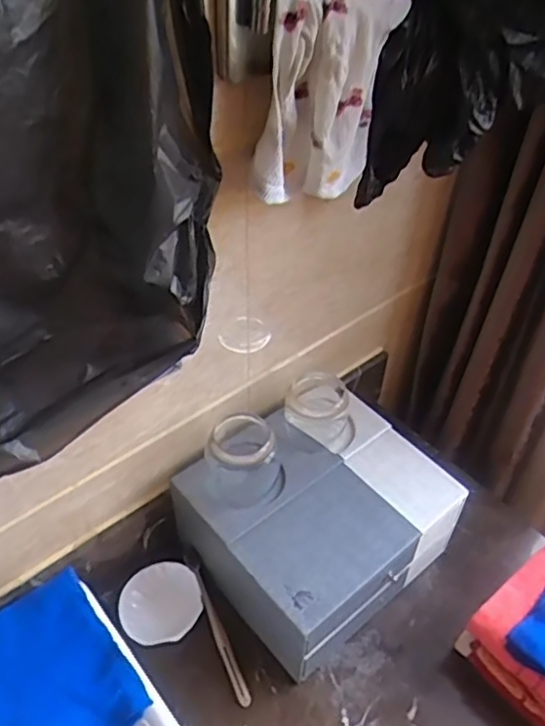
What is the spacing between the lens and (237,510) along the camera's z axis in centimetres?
68.9

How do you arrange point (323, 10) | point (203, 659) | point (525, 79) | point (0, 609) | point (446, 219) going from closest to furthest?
point (323, 10) → point (525, 79) → point (0, 609) → point (203, 659) → point (446, 219)

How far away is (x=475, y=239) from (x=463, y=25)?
0.31m

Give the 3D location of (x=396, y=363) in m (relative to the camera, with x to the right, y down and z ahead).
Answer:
(0.186, 0.000, 0.961)

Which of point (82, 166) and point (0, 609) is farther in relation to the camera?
point (0, 609)

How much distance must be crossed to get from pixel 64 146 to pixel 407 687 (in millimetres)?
633

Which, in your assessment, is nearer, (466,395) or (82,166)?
(82,166)

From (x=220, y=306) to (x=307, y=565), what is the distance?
0.28 m

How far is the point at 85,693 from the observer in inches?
21.79

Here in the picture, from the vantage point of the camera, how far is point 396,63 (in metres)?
0.51

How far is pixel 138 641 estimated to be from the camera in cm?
70.5

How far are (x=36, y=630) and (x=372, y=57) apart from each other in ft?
1.86

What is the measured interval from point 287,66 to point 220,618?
56.5 cm

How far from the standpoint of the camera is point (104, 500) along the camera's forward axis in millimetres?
694

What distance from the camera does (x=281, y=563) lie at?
0.65 meters

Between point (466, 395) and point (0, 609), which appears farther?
point (466, 395)

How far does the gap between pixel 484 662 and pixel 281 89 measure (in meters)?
0.60

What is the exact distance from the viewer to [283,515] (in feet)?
2.23

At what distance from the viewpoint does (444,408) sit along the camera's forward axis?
3.187 ft

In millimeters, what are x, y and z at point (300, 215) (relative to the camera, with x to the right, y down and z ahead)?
(26, -137, 603)

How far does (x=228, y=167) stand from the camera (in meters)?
0.55

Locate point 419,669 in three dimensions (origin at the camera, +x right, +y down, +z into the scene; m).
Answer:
(0.164, 0.342, 0.707)

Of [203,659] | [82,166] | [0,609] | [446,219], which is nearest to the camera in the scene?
[82,166]
